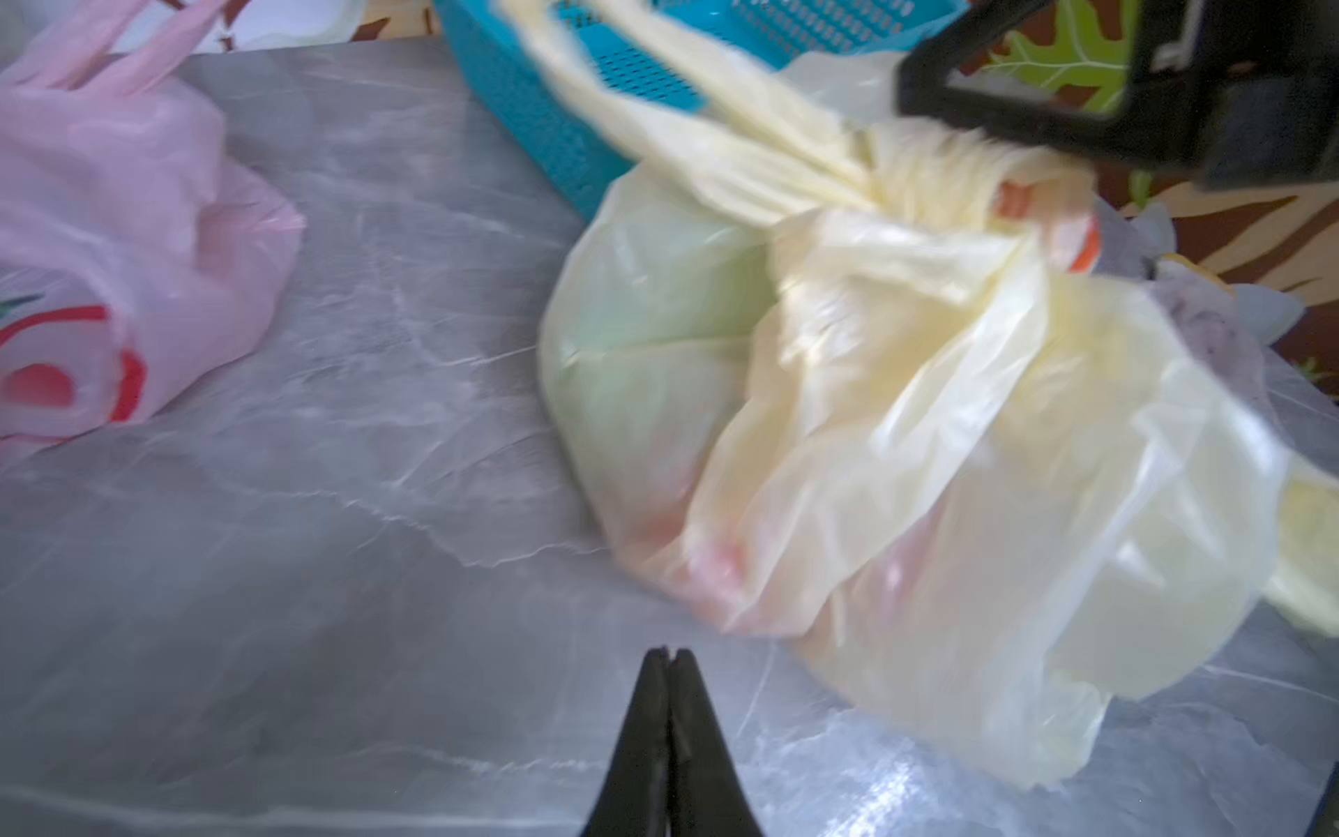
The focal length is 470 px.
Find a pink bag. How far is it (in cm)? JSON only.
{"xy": [150, 239], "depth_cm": 17.1}
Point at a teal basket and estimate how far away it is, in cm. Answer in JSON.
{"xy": [778, 30], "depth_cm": 44.8}
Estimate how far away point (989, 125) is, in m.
0.142
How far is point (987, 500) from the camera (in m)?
0.121
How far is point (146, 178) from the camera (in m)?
0.182
